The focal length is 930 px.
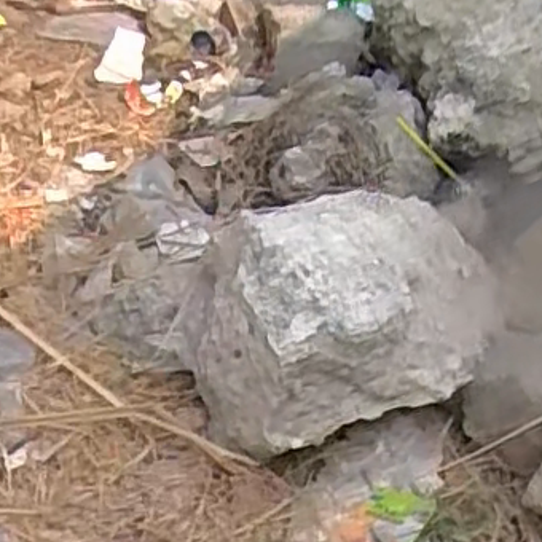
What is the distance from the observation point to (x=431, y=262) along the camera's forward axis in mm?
1033

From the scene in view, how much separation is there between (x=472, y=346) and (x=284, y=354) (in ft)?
0.77

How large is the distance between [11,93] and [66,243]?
0.39m

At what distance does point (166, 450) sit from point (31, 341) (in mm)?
205

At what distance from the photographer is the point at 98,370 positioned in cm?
102.8

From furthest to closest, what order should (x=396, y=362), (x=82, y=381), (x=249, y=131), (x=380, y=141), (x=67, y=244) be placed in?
(x=249, y=131), (x=380, y=141), (x=67, y=244), (x=82, y=381), (x=396, y=362)

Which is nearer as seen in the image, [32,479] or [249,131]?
[32,479]

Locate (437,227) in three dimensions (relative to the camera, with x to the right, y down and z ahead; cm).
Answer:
(19.9, -5.2, 109.9)

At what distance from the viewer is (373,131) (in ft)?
4.04

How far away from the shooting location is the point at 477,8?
1.26 metres

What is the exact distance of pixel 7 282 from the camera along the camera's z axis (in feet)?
3.58

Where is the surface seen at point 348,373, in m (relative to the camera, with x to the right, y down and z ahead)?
(0.073, 0.097, 0.878)

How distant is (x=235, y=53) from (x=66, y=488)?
82.2 centimetres

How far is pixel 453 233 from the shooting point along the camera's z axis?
3.641 feet

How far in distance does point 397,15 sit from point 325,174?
0.929ft

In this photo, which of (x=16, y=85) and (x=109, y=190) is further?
(x=16, y=85)

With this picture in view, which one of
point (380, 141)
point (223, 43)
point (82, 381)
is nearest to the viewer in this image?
point (82, 381)

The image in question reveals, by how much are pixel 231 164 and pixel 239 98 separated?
22.4cm

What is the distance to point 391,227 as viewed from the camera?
101.3 centimetres

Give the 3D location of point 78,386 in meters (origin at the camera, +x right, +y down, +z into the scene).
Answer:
(-0.203, 0.122, 0.991)

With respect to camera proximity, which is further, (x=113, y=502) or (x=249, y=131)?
(x=249, y=131)

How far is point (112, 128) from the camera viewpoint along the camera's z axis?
1.34 metres

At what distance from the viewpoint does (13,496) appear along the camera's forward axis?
0.91m
